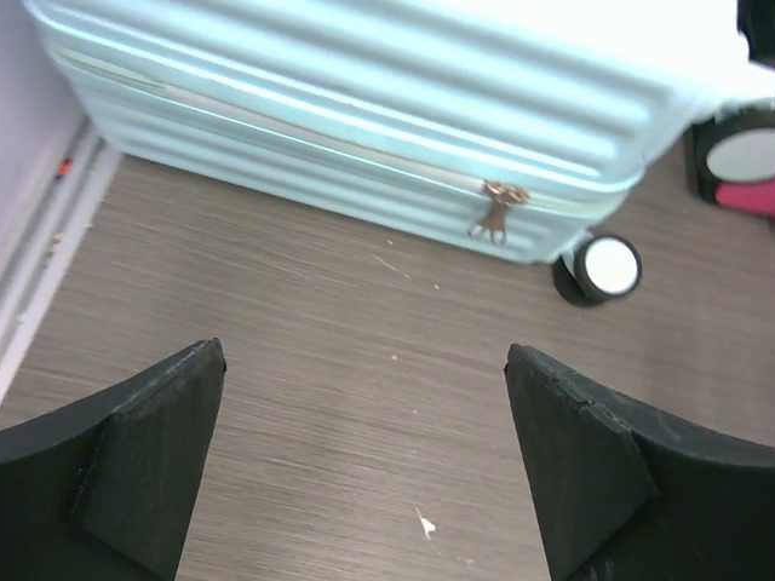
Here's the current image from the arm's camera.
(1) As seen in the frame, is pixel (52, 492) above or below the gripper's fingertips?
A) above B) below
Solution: B
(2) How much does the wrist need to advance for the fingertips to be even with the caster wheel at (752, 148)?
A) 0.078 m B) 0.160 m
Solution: B
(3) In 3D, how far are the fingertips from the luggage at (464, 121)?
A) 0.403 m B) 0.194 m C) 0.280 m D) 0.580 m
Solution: B
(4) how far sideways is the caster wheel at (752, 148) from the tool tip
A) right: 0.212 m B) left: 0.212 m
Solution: A
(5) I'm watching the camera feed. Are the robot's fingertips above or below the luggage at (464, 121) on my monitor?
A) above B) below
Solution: B
